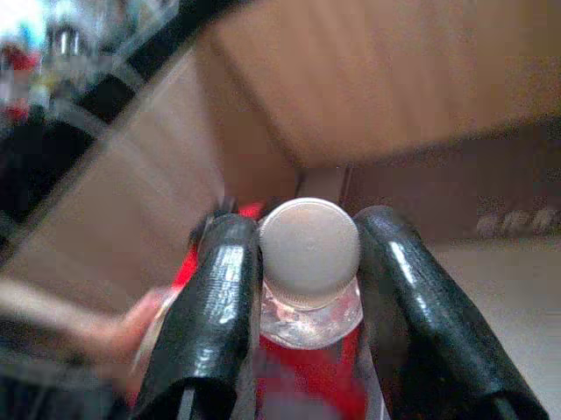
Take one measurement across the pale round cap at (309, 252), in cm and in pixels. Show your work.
True span ~ 2.8 cm
Edge pixels: (309, 198), (309, 307)
Apparent span = 307 - 198 = 109 px
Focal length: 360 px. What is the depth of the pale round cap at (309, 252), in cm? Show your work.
Distance = focal length * true span / apparent span = 360 * 2.8 / 109 = 9.2 cm
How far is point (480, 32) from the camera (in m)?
0.928
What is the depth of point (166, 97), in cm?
99.3
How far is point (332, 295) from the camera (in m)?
0.089
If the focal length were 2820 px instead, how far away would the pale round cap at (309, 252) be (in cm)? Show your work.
Distance = focal length * true span / apparent span = 2820 * 2.8 / 109 = 72.4 cm
